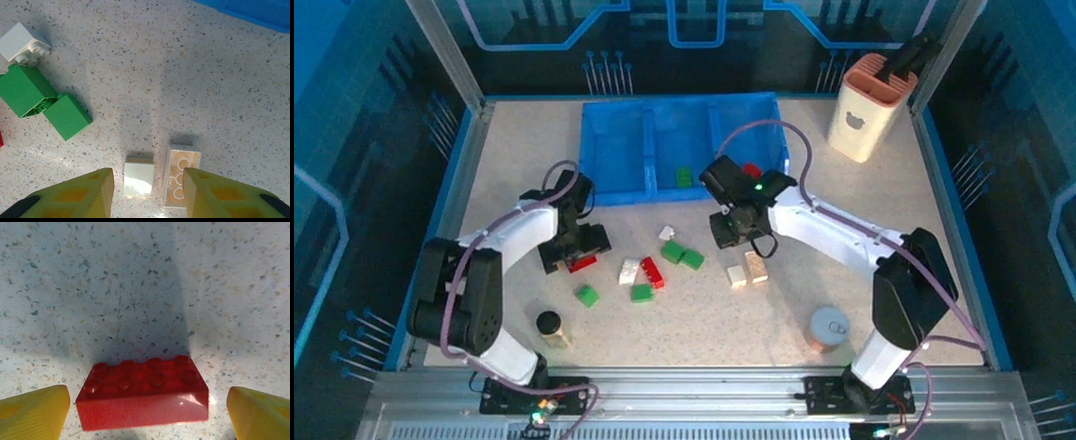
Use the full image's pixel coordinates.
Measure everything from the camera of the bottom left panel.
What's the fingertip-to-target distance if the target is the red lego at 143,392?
11 mm
